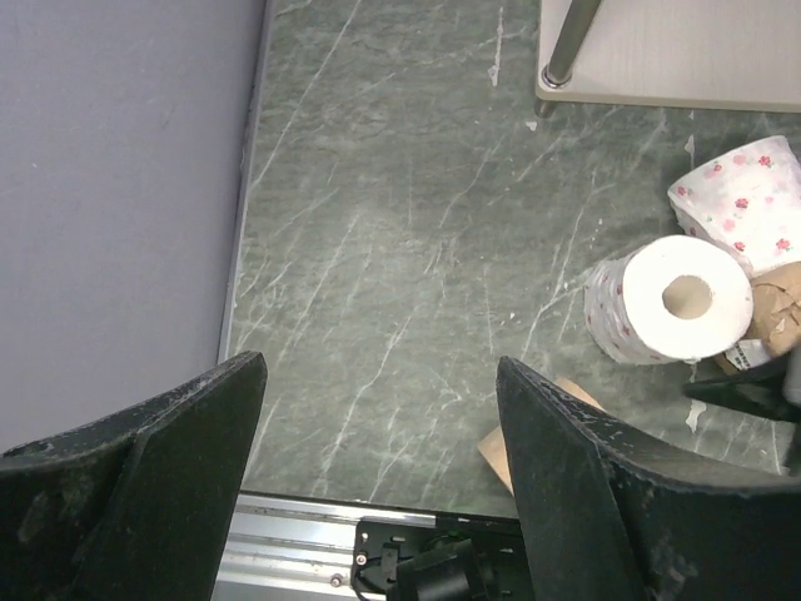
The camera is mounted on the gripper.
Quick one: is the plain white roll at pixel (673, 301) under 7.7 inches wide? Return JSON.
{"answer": true}
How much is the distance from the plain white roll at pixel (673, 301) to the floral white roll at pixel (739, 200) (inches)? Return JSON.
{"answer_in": 4.5}
